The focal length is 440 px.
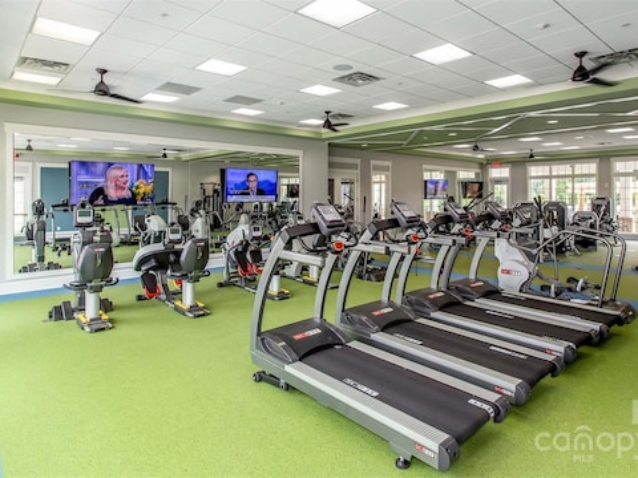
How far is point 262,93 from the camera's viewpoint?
6853mm

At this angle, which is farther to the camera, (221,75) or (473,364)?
(221,75)

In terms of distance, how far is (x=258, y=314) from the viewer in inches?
137

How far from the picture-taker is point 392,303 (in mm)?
4389

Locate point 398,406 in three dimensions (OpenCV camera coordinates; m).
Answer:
(0.46, 0.97, 2.50)

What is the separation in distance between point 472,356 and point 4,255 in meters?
6.78

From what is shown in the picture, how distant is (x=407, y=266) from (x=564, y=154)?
42.0 ft

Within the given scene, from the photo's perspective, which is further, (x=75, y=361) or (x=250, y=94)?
(x=250, y=94)

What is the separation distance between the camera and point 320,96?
701 centimetres

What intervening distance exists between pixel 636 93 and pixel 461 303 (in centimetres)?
394

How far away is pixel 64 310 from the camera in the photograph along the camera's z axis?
17.5 ft

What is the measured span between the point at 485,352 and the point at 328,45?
138 inches

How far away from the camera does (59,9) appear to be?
12.9 feet

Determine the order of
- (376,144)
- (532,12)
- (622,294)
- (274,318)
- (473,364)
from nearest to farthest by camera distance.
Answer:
(473,364)
(532,12)
(274,318)
(622,294)
(376,144)

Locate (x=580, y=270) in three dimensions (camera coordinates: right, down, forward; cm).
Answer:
(533, 64, 857)

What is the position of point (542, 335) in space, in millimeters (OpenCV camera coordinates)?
(2039, 875, 3842)

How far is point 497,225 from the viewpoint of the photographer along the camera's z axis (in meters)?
6.93

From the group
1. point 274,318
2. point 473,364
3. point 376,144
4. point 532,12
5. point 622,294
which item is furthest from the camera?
point 376,144

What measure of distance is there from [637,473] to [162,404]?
114 inches

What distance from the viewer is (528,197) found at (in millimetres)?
16480

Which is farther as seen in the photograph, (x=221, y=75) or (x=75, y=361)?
(x=221, y=75)

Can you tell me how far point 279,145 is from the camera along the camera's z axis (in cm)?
981

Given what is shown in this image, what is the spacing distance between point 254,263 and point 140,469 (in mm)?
4900
